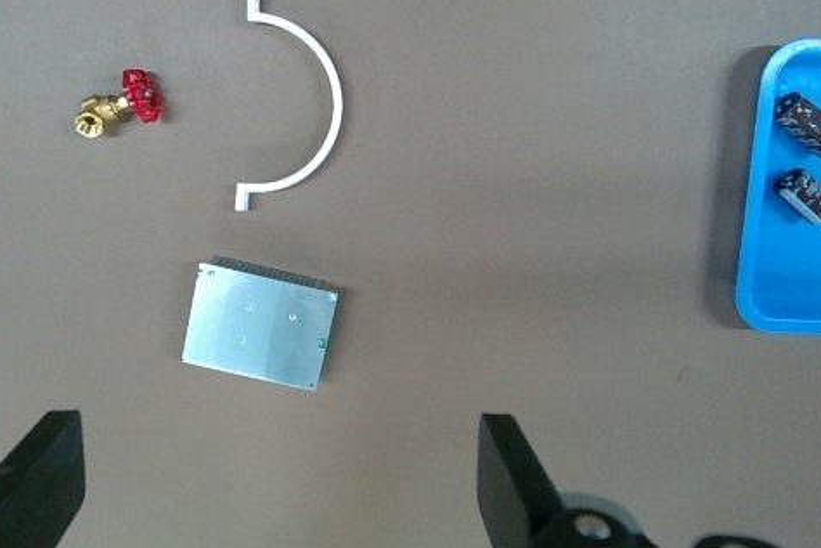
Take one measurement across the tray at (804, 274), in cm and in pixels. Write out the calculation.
Actual span: about 25.9 cm
Edges: (803, 40), (803, 332)
Span in the image = 332 - 40 = 292 px
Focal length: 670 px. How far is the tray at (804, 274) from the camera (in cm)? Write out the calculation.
Depth = focal length * actual span / span in the image = 670 * 25.9 / 292 = 59.4 cm
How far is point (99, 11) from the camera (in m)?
0.623
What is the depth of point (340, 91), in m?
0.605
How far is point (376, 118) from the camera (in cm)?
62.6
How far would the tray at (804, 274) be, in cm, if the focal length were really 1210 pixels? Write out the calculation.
Depth = focal length * actual span / span in the image = 1210 * 25.9 / 292 = 107.3 cm
